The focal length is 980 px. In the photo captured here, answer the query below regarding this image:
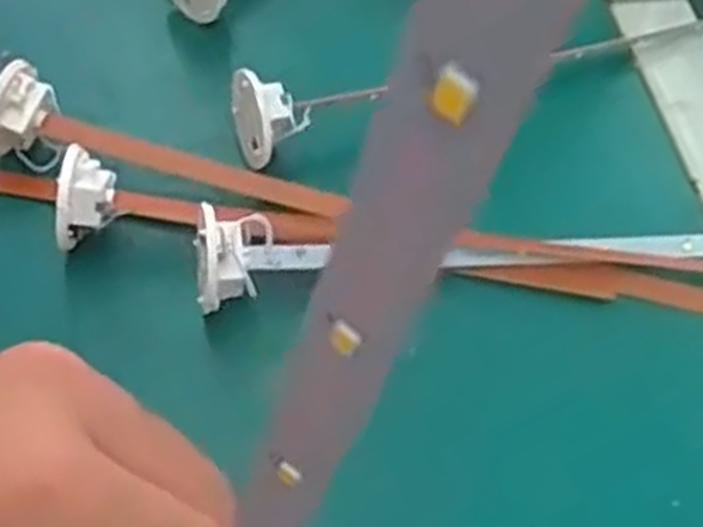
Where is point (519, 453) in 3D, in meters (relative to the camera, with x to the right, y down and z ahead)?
(0.057, 0.064, 0.332)

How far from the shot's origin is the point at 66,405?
18.9 cm

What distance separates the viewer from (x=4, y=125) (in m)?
0.371

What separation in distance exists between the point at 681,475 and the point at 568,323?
6.5 cm

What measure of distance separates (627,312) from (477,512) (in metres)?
0.100

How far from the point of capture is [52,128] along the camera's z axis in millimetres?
381

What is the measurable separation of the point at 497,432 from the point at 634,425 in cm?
4.8

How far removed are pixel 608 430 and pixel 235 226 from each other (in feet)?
0.483

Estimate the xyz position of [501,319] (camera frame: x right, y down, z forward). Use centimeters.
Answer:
(5.4, 2.0, 35.6)

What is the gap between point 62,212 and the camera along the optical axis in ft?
1.129

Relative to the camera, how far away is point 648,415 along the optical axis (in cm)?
34.3

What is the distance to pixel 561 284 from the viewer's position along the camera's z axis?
36.9cm

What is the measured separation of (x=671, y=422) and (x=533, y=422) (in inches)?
1.89

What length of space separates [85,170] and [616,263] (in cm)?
20.2

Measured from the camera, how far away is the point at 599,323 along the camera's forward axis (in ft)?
1.189

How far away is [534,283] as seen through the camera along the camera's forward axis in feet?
1.202

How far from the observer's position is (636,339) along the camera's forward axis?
35.9 centimetres

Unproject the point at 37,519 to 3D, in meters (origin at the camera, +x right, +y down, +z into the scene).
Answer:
(-0.057, 0.046, 0.174)
